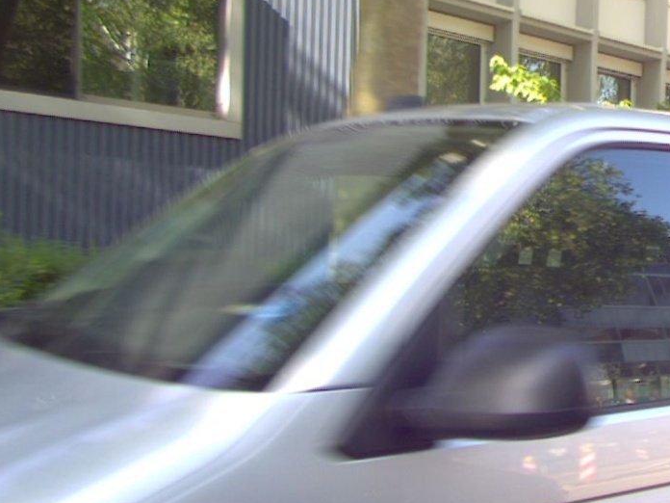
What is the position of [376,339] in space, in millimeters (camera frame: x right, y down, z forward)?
(155, 309, 3529)

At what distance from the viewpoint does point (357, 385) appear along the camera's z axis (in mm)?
3604

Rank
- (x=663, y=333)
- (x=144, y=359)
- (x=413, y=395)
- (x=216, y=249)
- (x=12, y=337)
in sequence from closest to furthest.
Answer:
(x=144, y=359)
(x=216, y=249)
(x=12, y=337)
(x=663, y=333)
(x=413, y=395)

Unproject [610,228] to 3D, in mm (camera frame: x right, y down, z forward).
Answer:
(579, -48, 1972)

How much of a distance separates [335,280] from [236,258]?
0.29 metres

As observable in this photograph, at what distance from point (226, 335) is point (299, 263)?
24cm

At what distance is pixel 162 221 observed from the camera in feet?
10.1

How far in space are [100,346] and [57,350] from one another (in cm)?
12

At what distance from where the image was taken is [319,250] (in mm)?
2018

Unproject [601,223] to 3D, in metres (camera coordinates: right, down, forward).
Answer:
(0.54, -0.06, 1.91)

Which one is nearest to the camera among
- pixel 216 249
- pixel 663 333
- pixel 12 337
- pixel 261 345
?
pixel 261 345

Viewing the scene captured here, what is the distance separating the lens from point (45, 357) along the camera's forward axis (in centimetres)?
209

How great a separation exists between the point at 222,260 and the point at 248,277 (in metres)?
0.15

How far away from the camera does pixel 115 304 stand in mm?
2180

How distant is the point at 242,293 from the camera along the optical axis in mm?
1943

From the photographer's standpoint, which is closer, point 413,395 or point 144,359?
point 144,359

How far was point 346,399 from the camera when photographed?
3.54 metres

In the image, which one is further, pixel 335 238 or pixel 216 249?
pixel 216 249

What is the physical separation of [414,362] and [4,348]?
1546 millimetres

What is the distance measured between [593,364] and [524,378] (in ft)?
1.05

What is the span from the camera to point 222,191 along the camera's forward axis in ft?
10.4

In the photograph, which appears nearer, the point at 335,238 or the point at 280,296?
the point at 280,296

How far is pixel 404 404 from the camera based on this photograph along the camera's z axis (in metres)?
3.51
